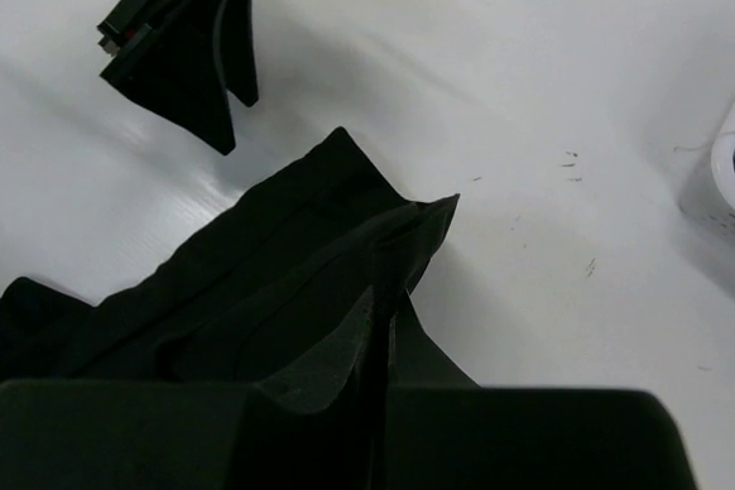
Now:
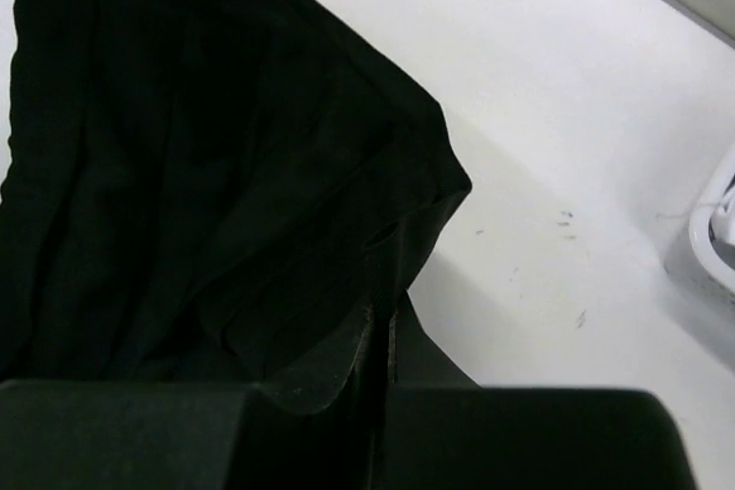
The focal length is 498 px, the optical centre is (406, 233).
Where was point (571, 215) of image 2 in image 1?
[576, 155]
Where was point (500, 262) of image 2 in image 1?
[501, 210]
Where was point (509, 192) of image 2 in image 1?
[508, 134]
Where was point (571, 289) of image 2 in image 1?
[579, 236]
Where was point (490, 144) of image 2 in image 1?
[485, 82]
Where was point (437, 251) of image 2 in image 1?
hidden
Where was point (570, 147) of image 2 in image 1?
[572, 80]
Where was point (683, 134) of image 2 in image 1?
[698, 59]
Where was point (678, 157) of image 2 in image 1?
[692, 84]
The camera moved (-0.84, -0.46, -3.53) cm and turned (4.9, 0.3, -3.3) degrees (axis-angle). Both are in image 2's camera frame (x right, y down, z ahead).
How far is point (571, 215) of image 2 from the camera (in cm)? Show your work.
Match in image 1: (576, 155)
Lens distortion: small
Corrected for the turn = (576, 155) rotated by (-4.9, -0.3, 3.3) degrees = (575, 208)
Shift in y = 208 - 215 = -7 px, too small to triangulate
Depth ≈ 46.4 cm
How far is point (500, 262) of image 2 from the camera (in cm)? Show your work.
Match in image 1: (501, 210)
Lens distortion: small
Corrected for the turn = (501, 210) rotated by (-4.9, -0.3, 3.3) degrees = (498, 258)
Shift in y = 258 - 262 = -4 px, too small to triangulate
Depth ≈ 44.4 cm
